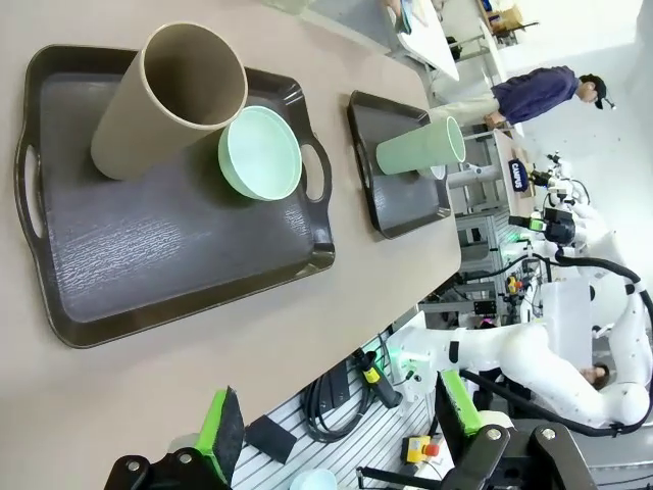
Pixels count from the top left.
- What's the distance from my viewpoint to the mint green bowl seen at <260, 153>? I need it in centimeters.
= 43.3
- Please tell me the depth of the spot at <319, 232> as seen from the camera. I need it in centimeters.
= 53.9
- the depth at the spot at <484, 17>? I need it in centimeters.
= 316.7
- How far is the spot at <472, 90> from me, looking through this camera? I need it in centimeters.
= 343.1
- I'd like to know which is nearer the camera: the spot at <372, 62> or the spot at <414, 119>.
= spot at <372, 62>
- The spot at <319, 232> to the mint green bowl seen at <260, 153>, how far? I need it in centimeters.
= 15.6
